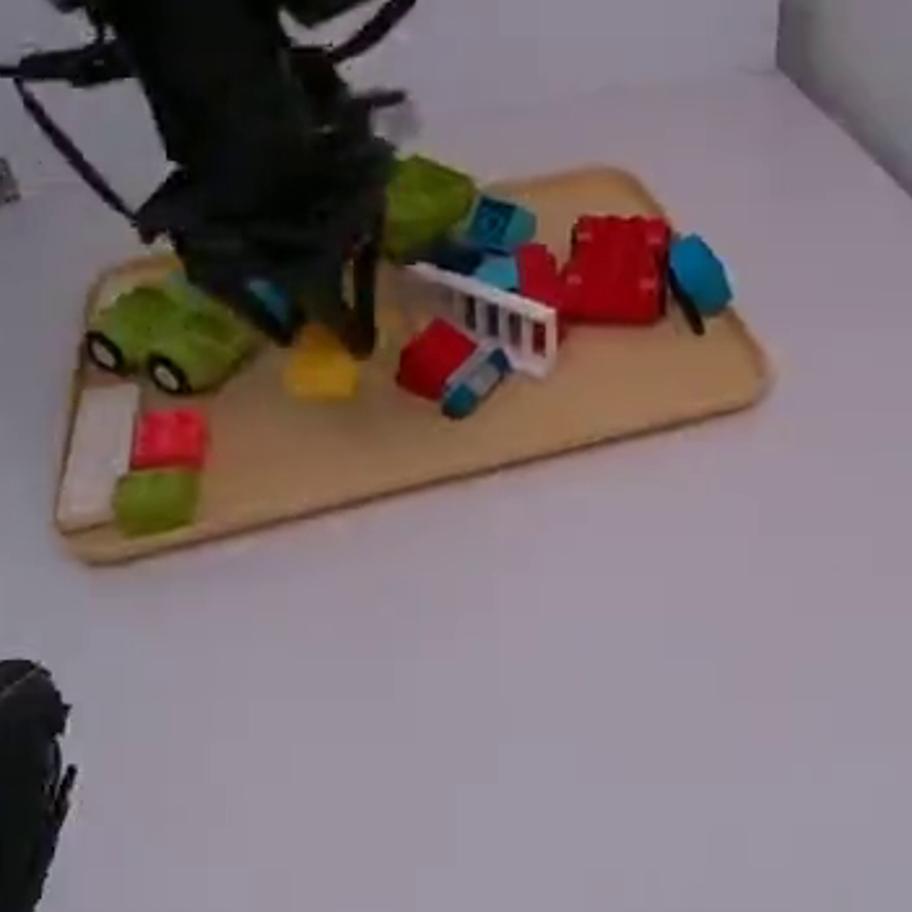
- How far laterally do the gripper fingers have to travel to be aligned with the small yellow block @ (323, 372)?
- left by 111 millimeters
- Along the approach axis only, how far from the fingertips to the small yellow block @ (323, 372)?
- approximately 375 millimeters
